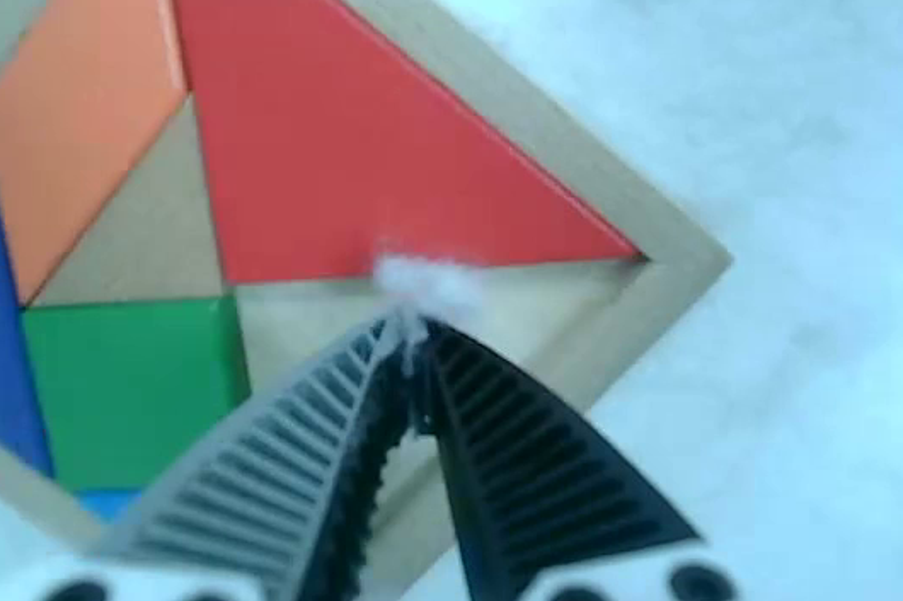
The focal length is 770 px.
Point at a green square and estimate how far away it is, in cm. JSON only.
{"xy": [130, 377], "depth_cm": 14.1}
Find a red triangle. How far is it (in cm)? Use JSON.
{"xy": [353, 128], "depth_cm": 12.6}
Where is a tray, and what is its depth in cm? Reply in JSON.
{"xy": [682, 251], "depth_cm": 12.6}
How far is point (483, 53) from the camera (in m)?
0.120
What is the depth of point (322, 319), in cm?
13.9
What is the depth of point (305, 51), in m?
0.124
